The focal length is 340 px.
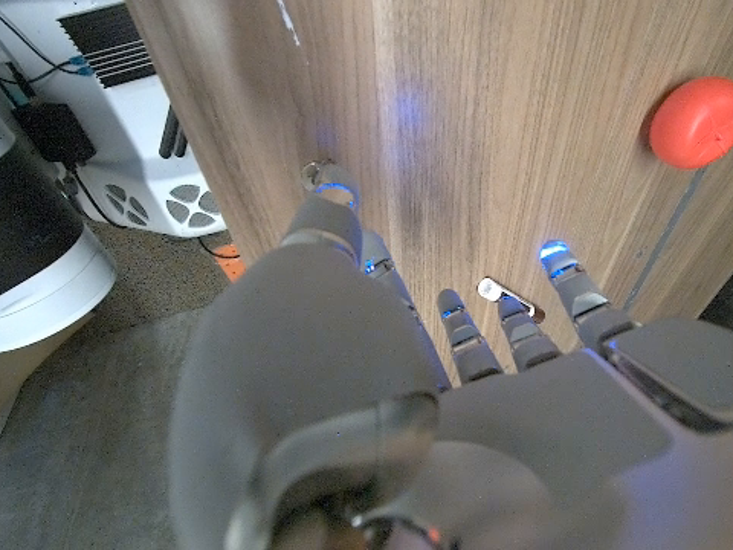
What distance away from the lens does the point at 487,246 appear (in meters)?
0.310

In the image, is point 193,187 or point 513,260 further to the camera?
point 193,187

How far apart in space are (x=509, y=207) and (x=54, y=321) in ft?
1.617

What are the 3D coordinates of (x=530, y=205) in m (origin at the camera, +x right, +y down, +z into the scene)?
(0.150, -0.058, 0.292)

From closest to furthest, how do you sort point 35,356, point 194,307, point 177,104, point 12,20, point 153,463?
point 177,104 → point 12,20 → point 153,463 → point 35,356 → point 194,307

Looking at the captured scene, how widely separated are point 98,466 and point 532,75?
128.3 centimetres

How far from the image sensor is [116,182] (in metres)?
0.778

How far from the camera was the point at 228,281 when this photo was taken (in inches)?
53.96

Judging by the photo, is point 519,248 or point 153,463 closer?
point 519,248

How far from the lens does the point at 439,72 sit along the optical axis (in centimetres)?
20.9

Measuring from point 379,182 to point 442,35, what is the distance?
8.8cm

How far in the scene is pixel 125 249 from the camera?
47.74 inches

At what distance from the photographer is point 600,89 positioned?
24.2cm

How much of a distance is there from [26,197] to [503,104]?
0.458 m

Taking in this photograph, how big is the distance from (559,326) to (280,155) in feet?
1.349

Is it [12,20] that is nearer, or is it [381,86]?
[381,86]

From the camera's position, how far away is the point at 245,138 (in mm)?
207

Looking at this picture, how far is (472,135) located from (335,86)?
10.0 cm

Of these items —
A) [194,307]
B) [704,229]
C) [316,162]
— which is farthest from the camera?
[194,307]

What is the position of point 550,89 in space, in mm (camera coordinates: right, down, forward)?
(133, -123, 233)

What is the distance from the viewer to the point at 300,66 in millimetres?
192

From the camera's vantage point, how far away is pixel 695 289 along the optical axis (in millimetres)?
505

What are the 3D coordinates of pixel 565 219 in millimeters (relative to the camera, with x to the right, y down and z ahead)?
(200, -52, 316)
